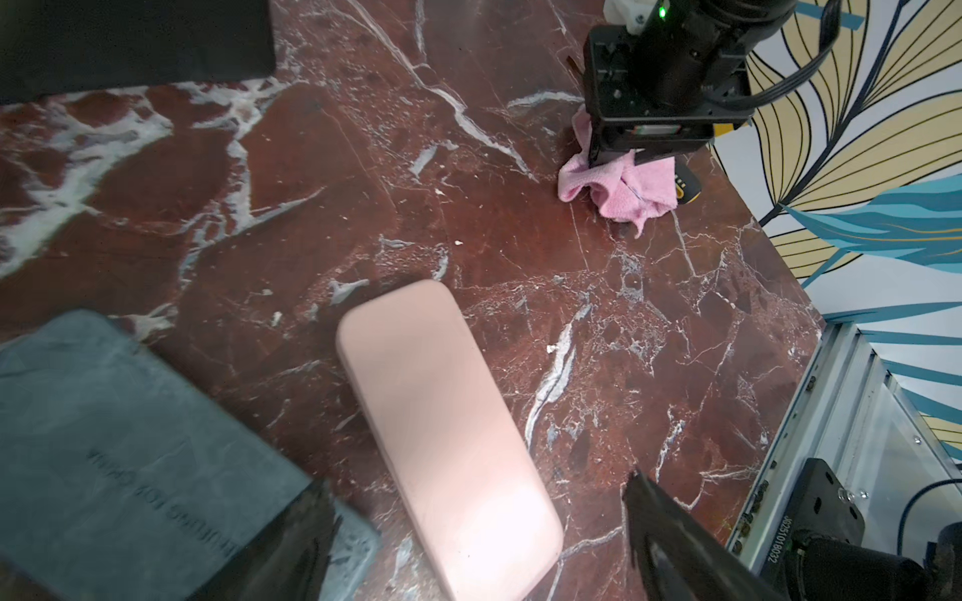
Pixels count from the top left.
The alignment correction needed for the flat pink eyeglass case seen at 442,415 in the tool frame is 20 millimeters left and 47 millimeters down.
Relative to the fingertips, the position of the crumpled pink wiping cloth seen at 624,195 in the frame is higher.
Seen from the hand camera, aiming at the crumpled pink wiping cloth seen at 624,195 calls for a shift up.
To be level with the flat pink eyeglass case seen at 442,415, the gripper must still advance 73 millimeters.
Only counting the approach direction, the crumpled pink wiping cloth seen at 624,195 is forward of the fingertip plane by 239 millimeters.
